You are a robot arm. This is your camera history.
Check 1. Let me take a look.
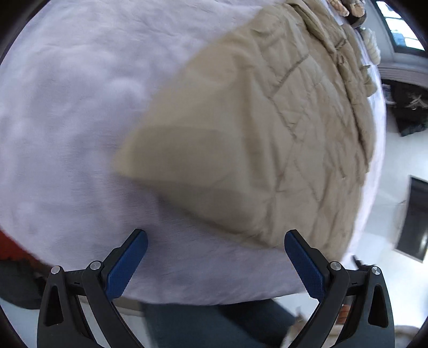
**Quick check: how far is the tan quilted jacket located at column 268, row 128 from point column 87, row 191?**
5.7 inches

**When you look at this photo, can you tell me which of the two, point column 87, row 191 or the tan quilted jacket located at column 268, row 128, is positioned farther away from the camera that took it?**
the tan quilted jacket located at column 268, row 128

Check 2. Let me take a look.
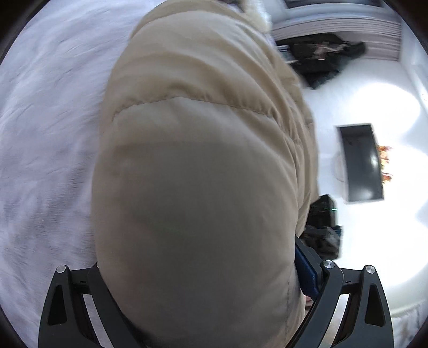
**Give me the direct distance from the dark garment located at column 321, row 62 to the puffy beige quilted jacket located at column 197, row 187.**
76.3 inches

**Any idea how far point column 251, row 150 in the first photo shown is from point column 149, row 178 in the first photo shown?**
3.0 inches

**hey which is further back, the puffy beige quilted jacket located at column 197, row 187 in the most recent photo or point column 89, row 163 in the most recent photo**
point column 89, row 163 in the most recent photo

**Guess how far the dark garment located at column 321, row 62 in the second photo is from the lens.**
43.0 inches

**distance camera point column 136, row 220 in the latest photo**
2.3 inches

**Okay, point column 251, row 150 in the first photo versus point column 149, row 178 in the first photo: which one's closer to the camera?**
point column 149, row 178 in the first photo

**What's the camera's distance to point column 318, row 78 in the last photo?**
49.0 inches

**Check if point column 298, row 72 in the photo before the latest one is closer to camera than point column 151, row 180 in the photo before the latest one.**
no

